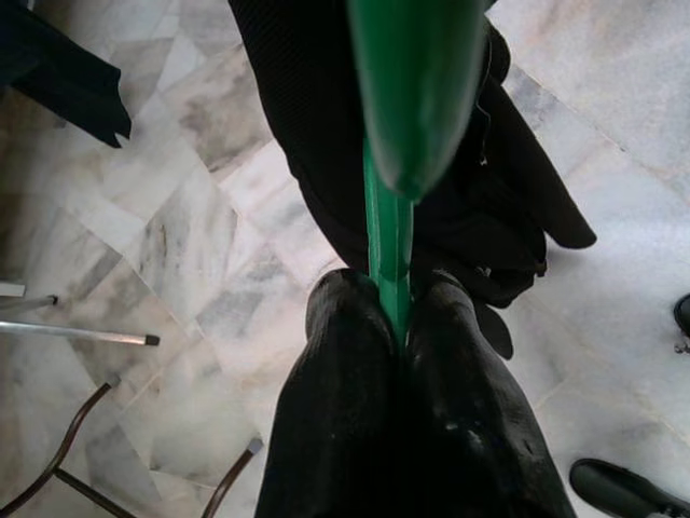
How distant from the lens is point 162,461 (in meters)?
0.982

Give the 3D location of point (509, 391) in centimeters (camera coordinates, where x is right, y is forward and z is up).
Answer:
(2.3, 6.3, -1.9)

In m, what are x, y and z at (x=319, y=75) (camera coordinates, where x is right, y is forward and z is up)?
(-0.006, 0.091, 0.038)

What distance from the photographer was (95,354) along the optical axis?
1.131m

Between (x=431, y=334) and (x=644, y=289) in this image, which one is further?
(x=644, y=289)

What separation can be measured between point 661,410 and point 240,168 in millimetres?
910

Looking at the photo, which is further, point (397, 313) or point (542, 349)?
point (542, 349)

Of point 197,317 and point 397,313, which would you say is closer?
point 397,313

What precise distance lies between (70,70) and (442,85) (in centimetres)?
113.7

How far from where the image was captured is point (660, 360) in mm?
641

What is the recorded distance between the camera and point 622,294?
67.8cm

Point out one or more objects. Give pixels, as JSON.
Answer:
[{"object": "green hanger", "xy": [389, 232]}]

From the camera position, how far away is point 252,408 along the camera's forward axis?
0.910 meters

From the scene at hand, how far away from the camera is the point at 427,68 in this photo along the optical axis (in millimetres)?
64

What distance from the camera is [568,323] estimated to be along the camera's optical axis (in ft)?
2.314

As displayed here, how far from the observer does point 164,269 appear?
1.074 meters

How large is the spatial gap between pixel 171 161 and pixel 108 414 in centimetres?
65.3

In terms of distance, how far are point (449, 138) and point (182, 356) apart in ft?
3.422
